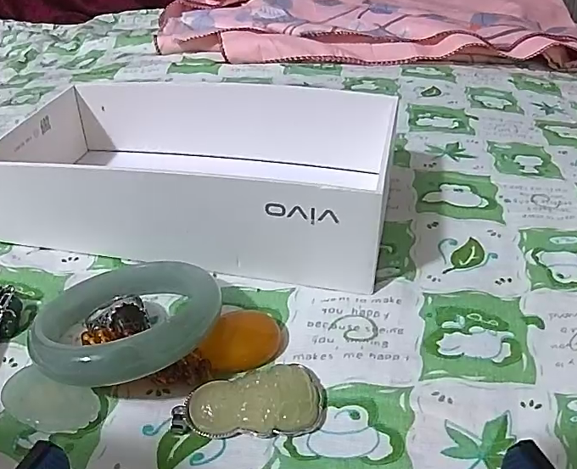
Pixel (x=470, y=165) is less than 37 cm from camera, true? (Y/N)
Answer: Y
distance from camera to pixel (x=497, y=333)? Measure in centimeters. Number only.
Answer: 17.7
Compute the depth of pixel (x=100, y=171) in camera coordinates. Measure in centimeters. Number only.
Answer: 19.1
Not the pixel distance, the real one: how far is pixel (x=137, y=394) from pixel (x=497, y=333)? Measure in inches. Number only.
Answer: 5.0
